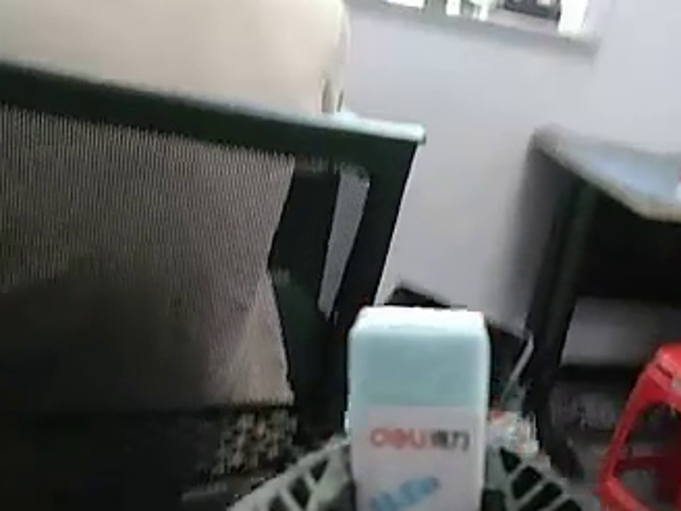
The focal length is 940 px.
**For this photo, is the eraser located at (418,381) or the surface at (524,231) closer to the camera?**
eraser located at (418,381)

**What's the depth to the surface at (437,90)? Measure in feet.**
8.2

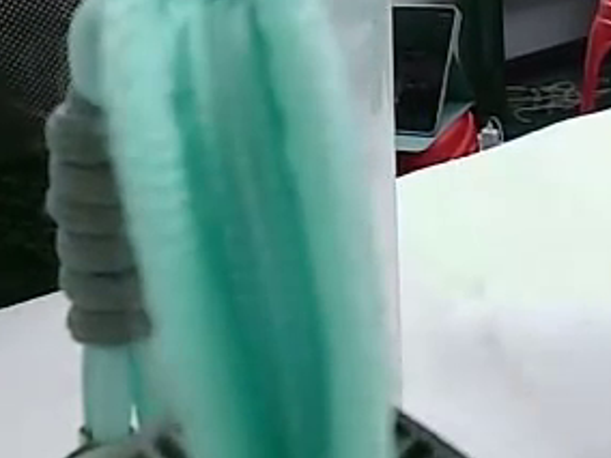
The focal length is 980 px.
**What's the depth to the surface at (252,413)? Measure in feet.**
0.3

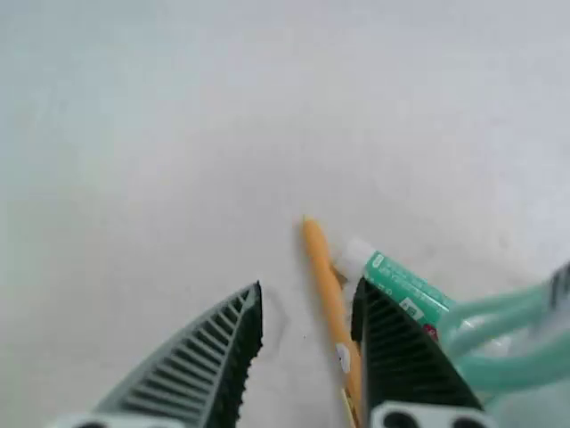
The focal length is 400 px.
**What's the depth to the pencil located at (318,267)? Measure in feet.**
0.6

